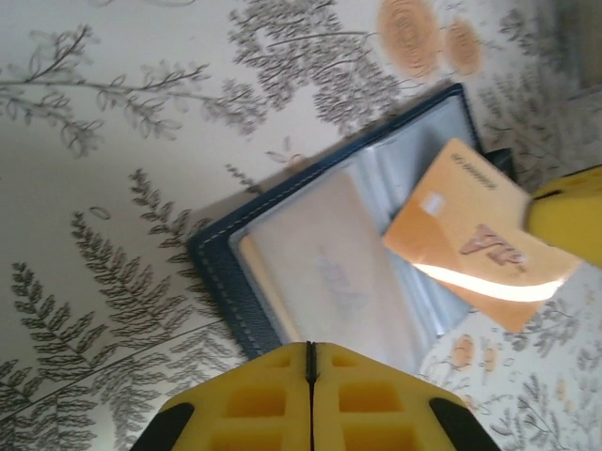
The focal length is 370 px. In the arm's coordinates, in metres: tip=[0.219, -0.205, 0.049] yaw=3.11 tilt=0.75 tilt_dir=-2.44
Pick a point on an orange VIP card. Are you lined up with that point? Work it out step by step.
Orange VIP card: pixel (458, 230)
Going straight down, the gripper lands at: (249, 330)
Gap right in the picture ≈ 0.092 m
Gap up in the picture ≈ 0.033 m
Picture right, in the arm's axes = (cos(yaw), sin(yaw)) = (cos(3.11), sin(3.11)) = (-1.000, 0.032)
Picture up, in the arm's axes = (-sin(yaw), cos(yaw)) = (-0.032, -1.000)
Move = gap right * picture right + gap up * picture up = 0.092 * (-1.000, 0.032) + 0.033 * (-0.032, -1.000) = (-0.093, -0.030) m
New position = tip + move = (0.219, -0.205) + (-0.093, -0.030) = (0.126, -0.235) m
Distance to move = sqrt((-0.093)^2 + (-0.030)^2) = 0.098 m
Lined up (within 0.02 m)? 0.098 >= 0.02, so no
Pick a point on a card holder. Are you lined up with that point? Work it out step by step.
Card holder: pixel (295, 267)
Going straight down, the gripper lands at: (249, 330)
Gap right in the picture ≈ 0.018 m
Gap up in the picture ≈ 0.021 m
Picture right, in the arm's axes = (cos(yaw), sin(yaw)) = (cos(3.11), sin(3.11)) = (-1.000, 0.032)
Picture up, in the arm's axes = (-sin(yaw), cos(yaw)) = (-0.032, -1.000)
Move = gap right * picture right + gap up * picture up = 0.018 * (-1.000, 0.032) + 0.021 * (-0.032, -1.000) = (-0.019, -0.020) m
New position = tip + move = (0.219, -0.205) + (-0.019, -0.020) = (0.200, -0.225) m
Distance to move = sqrt((-0.019)^2 + (-0.020)^2) = 0.028 m
Lined up (within 0.02 m)? 0.028 >= 0.02, so no
